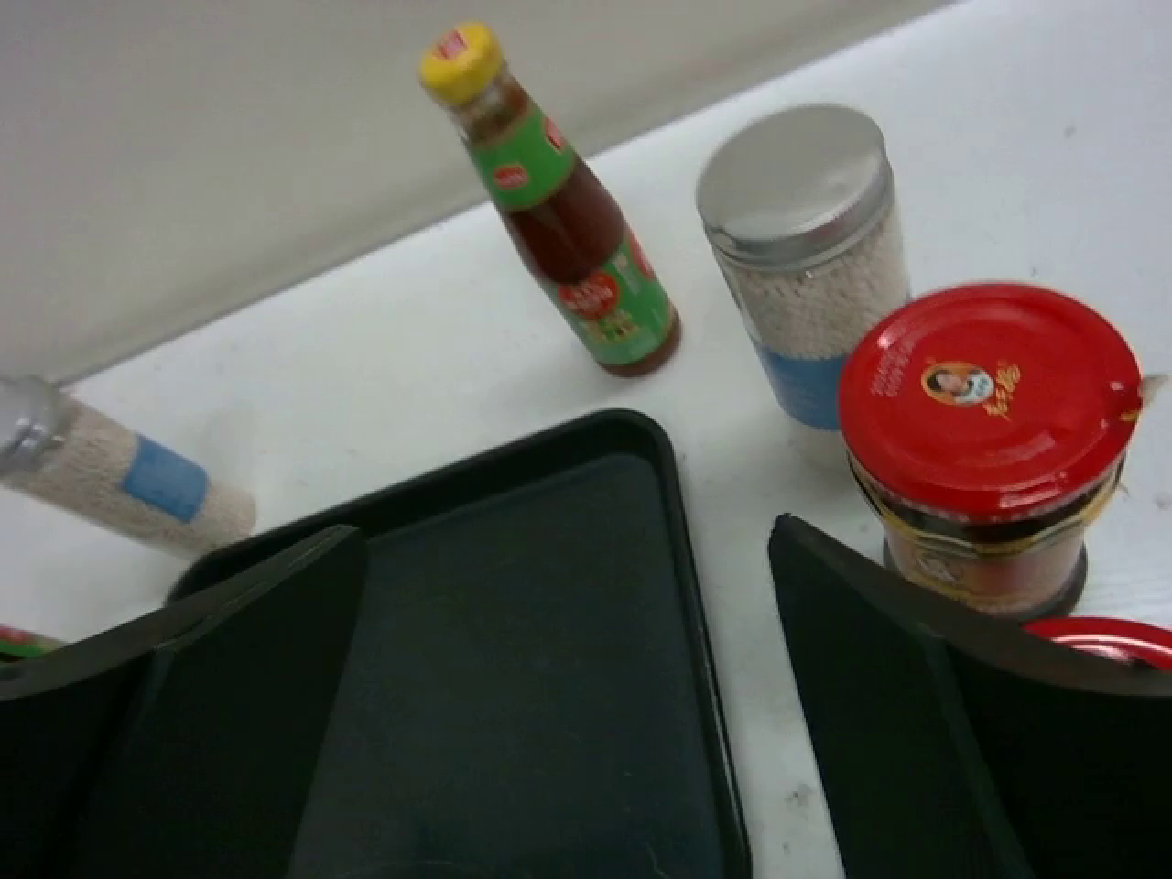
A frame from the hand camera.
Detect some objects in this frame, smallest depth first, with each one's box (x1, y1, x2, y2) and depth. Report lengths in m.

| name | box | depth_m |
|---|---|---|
| jar with red lid | [839, 284, 1143, 621] | 0.167 |
| glass jar with silver lid | [696, 104, 910, 463] | 0.207 |
| sauce bottle with yellow cap | [419, 22, 681, 377] | 0.315 |
| black tray | [176, 412, 751, 879] | 0.336 |
| glass jar with silver lid | [0, 377, 256, 559] | 0.384 |

